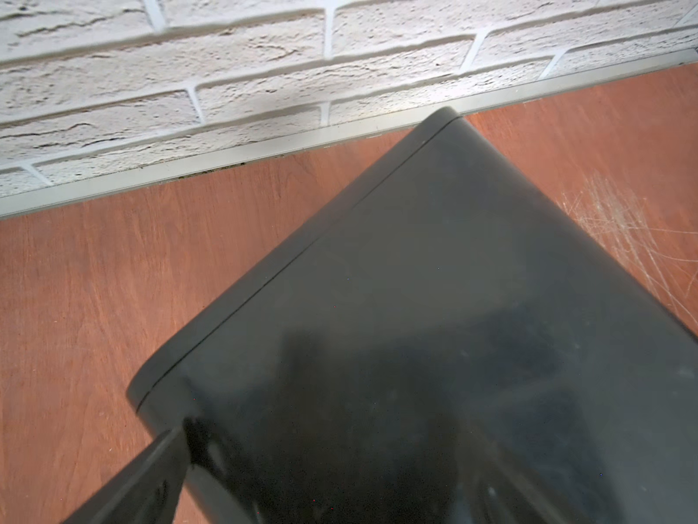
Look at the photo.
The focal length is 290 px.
The depth at the spot at pixel (259, 338) is 10.2 cm.
With the spot at pixel (279, 298) set to zero depth, the spot at pixel (650, 90) sits at 31.6 cm.
The camera sees the spot at pixel (408, 183) at a depth of 13.6 cm.
Of the spot at pixel (127, 492) and the spot at pixel (549, 249), the more distant from the viewpoint is the spot at pixel (549, 249).
